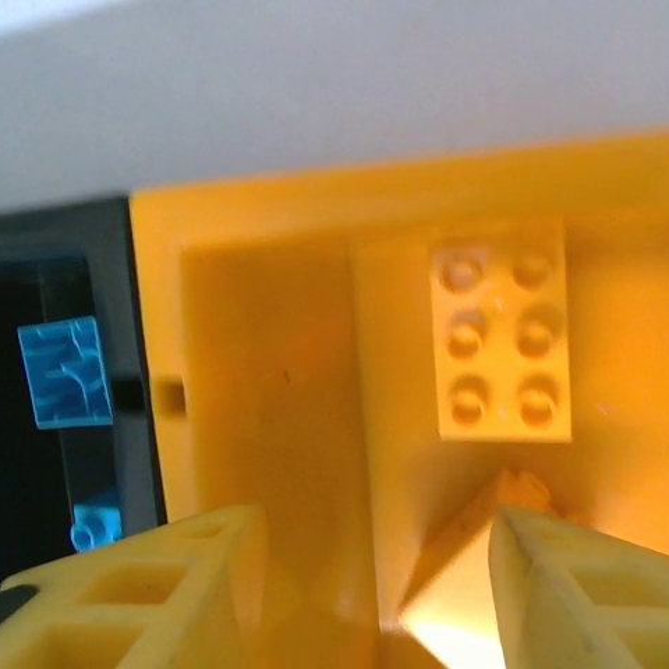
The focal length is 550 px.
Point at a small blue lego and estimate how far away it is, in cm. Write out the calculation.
Location: (63, 349)
Endpoints: (56, 322), (74, 425)
Size in pixels = sqrt((74 - 56)^2 + (425 - 322)^2) = 105 px
True size ≈ 3.2 cm
Distance = focal length * true size / size in pixels = 550 * 3.2 / 105 = 16.8 cm
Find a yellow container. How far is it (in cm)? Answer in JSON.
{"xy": [286, 286], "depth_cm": 12.1}
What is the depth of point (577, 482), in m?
0.14
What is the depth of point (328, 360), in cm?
13.9
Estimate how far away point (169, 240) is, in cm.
8.9
